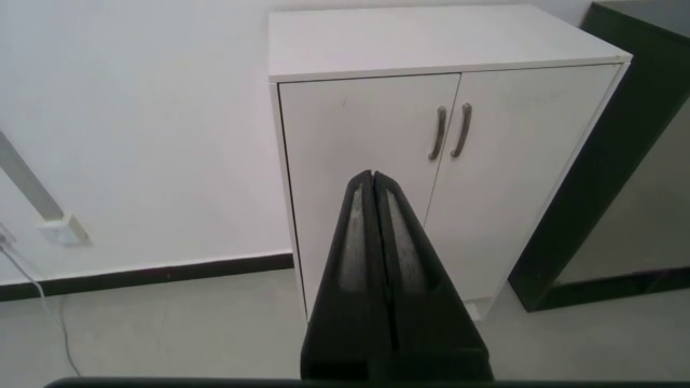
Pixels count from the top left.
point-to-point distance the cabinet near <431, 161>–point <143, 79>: 56.5 cm
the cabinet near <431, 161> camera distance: 56.4 cm
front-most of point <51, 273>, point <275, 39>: point <275, 39>
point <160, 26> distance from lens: 62.4 cm
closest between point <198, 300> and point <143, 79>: point <143, 79>
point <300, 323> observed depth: 100.7 cm
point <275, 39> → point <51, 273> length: 98.5 cm
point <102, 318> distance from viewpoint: 100.7 cm
